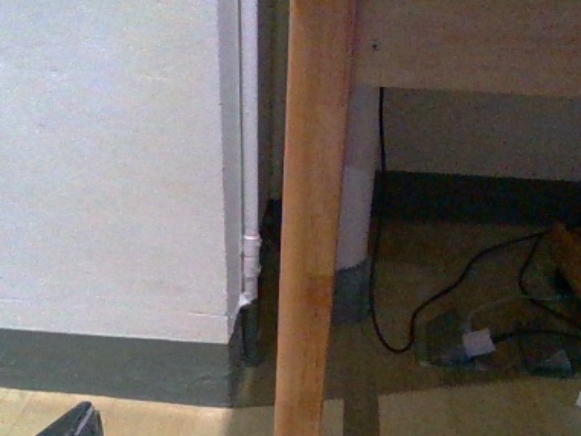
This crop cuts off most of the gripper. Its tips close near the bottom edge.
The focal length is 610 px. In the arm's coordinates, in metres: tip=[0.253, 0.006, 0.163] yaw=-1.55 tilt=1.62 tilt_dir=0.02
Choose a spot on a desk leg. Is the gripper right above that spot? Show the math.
Desk leg: at (313, 264)
Spot straight below the gripper: below the picture
Gap right in the picture ≈ 0.011 m
Gap up in the picture ≈ 0.279 m
Picture right, in the arm's axes = (cos(yaw), sin(yaw)) = (cos(-1.55), sin(-1.55)) = (0.021, -1.000)
Picture up, in the arm's axes = (-sin(yaw), cos(yaw)) = (1.000, 0.021)
Move = gap right * picture right + gap up * picture up = 0.011 * (0.021, -1.000) + 0.279 * (1.000, 0.021) = (0.279, -0.005) m
Target = tip + move = (0.253, 0.006) + (0.279, -0.005) = (0.532, 0.001) m
Length of the move = sqrt(0.279^2 + (-0.005)^2) = 0.279 m
Lined up (within 0.02 m)? 0.279 >= 0.02, so no
